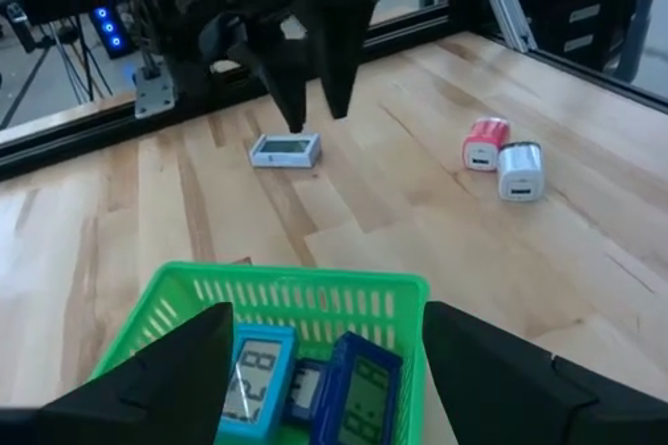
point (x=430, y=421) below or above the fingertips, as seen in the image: Below
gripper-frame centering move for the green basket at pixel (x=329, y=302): Right: 0.9 cm and down: 5.1 cm
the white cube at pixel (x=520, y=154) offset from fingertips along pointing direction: 20.9 cm
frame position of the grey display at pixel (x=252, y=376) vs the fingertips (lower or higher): Lower
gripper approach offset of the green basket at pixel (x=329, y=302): 10.4 cm
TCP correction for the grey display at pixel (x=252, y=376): Left: 3.0 cm and down: 8.0 cm
